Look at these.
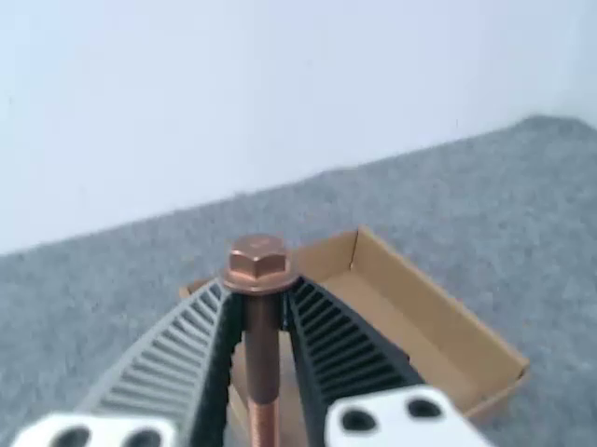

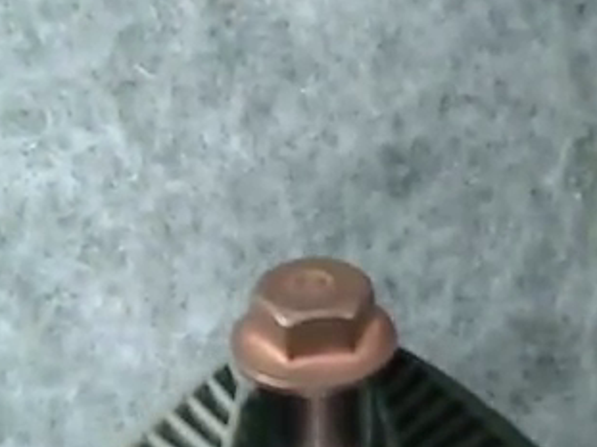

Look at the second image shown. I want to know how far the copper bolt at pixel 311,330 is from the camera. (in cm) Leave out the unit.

10.1

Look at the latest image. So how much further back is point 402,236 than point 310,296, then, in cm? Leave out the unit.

2.8

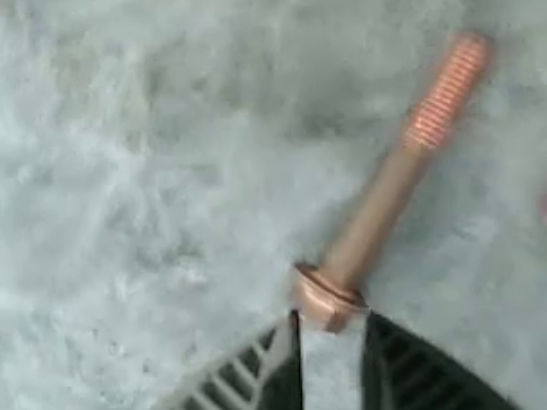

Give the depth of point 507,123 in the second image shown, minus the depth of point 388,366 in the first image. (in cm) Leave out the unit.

4.3

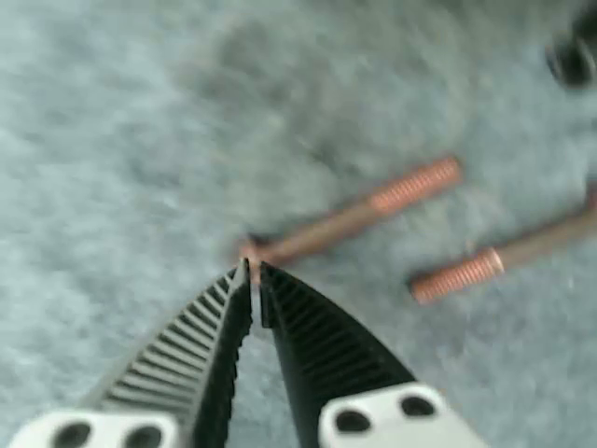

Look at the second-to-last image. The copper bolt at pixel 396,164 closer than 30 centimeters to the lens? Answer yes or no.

yes

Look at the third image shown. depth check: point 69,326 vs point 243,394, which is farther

point 69,326

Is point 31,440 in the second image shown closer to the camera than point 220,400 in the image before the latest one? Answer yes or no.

no

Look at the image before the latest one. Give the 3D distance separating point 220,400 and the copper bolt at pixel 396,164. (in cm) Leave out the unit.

8.6

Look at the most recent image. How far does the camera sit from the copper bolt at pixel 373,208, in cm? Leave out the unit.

13.1

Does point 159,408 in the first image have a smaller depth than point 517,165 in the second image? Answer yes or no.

yes

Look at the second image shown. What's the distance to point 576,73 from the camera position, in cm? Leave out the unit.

12.6

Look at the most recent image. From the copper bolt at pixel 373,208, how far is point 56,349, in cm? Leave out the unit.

12.5

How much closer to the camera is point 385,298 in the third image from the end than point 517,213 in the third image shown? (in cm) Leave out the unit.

4.7

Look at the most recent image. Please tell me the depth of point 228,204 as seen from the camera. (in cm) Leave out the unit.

13.2

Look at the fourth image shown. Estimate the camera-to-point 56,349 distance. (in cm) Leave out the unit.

15.6

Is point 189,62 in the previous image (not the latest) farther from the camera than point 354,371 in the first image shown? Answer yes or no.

yes

